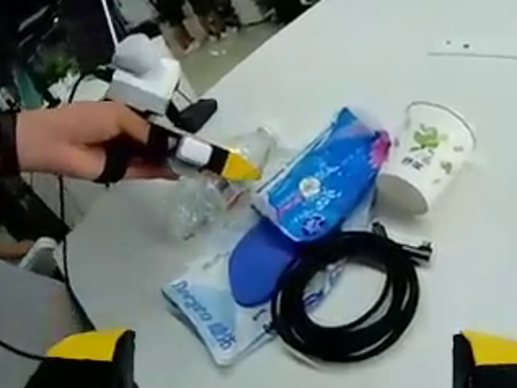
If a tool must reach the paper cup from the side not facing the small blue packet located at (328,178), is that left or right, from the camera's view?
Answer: right
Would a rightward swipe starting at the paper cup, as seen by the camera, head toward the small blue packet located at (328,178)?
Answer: no
